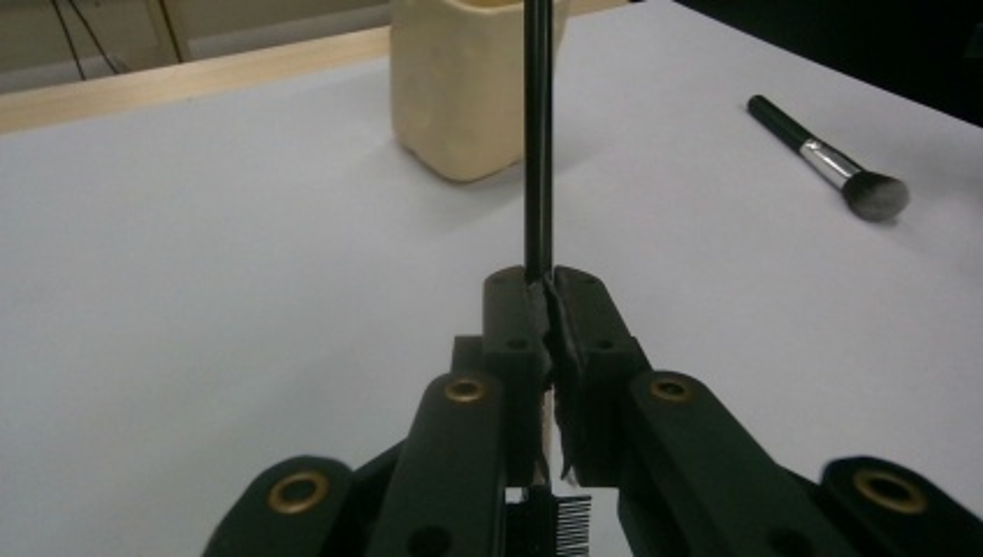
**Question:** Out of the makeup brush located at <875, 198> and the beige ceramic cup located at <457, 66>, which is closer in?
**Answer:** beige ceramic cup

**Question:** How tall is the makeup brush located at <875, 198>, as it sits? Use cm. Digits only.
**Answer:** 2.3

